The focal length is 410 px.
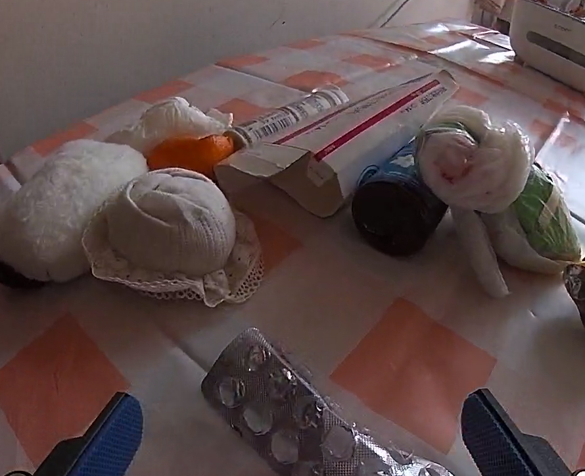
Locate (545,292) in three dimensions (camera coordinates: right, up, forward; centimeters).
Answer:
(13.9, -2.6, 19.0)

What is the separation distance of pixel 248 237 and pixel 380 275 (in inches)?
2.67

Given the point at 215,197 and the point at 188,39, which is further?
the point at 188,39

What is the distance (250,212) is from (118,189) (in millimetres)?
79

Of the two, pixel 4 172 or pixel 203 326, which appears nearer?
pixel 203 326

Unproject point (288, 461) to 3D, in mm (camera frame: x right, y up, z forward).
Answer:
(-1, -72, 118)

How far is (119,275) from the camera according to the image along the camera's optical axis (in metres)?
0.169

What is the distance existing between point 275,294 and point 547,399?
135 millimetres

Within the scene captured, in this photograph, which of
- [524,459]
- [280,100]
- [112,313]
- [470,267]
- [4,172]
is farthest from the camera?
[280,100]

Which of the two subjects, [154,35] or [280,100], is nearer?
[280,100]

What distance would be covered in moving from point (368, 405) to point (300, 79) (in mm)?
334

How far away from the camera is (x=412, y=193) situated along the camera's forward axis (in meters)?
0.182

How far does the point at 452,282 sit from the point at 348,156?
82 millimetres

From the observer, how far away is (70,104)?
19.39 inches

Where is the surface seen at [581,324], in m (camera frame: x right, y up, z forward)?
(0.155, -0.042, 0.173)

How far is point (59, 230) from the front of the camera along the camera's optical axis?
0.162 meters

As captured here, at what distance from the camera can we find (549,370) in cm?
15.4

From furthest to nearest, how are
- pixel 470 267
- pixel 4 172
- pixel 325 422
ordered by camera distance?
pixel 4 172 > pixel 470 267 > pixel 325 422

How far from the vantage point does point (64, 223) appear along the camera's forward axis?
0.535 ft

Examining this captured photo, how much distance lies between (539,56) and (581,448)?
602 mm

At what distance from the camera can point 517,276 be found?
0.647 ft

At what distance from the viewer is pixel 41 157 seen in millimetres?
286

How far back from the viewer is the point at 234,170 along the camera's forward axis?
0.220 meters
